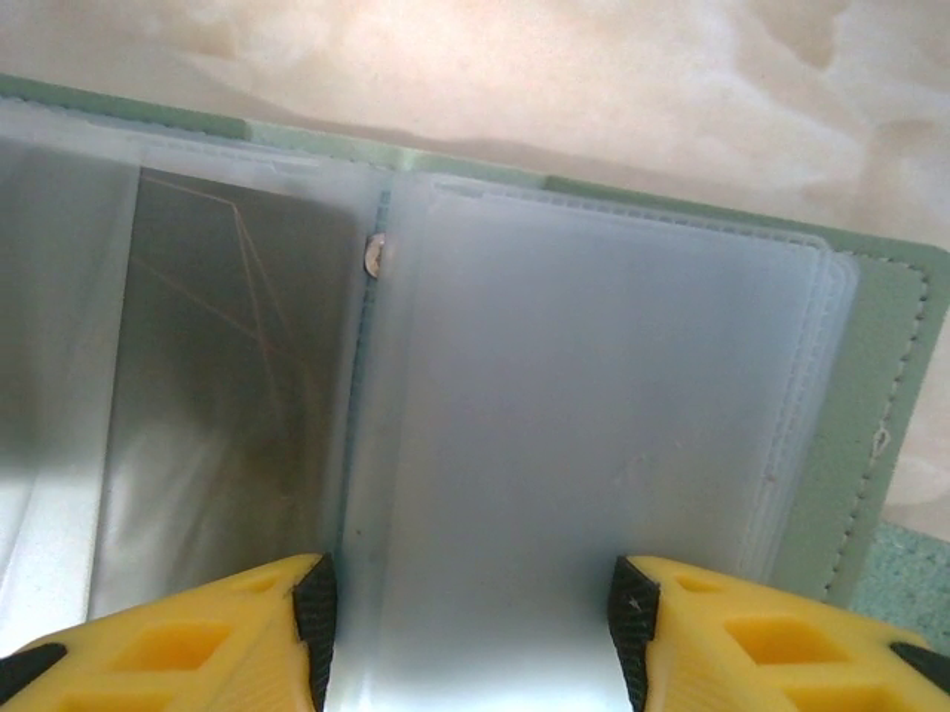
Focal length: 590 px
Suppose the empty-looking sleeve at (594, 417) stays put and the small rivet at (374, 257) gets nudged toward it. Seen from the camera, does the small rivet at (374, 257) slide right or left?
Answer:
Right.
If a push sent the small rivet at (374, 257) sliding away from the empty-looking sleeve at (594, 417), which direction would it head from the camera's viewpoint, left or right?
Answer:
Left.
